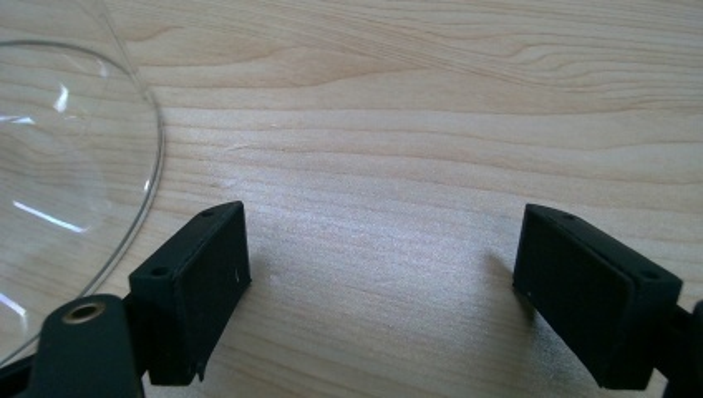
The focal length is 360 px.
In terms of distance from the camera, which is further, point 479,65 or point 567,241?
point 479,65

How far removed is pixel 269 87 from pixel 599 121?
0.407 ft

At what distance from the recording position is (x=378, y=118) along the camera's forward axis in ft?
0.431

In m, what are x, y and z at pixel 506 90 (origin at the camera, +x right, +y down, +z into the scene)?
(0.060, -0.042, 0.139)

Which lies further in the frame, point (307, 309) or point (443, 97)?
point (443, 97)

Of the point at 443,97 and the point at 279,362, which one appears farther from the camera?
the point at 443,97

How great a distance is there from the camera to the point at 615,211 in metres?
0.114

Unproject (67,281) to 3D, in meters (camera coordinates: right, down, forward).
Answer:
(-0.081, 0.024, 0.102)

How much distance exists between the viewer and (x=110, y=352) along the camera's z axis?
49 mm

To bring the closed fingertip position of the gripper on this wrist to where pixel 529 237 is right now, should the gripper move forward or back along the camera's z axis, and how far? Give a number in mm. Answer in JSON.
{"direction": "back", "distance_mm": 30}

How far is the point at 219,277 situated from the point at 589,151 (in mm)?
126

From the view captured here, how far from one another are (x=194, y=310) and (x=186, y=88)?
10.4 centimetres

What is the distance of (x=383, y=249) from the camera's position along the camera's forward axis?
0.107 meters

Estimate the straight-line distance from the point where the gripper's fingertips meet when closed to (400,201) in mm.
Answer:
9

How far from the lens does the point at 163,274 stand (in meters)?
0.061

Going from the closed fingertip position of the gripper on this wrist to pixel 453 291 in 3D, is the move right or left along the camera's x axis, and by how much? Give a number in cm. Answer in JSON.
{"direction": "right", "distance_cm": 2.0}

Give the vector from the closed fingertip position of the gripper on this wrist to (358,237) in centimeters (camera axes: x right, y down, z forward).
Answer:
(-0.6, 0.5, -0.4)

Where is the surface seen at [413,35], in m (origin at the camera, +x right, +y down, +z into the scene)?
(0.027, -0.070, 0.154)

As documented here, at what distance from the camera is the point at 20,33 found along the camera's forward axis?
0.504 feet

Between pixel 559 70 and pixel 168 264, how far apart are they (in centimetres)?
15.6

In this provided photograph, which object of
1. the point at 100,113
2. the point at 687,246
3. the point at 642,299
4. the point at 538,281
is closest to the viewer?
the point at 642,299

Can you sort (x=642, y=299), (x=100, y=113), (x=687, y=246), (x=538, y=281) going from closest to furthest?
(x=642, y=299), (x=538, y=281), (x=687, y=246), (x=100, y=113)

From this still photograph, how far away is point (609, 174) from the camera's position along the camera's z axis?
0.395 feet

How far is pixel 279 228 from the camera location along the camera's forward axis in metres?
0.110

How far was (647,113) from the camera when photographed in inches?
5.27

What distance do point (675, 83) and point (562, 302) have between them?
0.128 m

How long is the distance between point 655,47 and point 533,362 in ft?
0.481
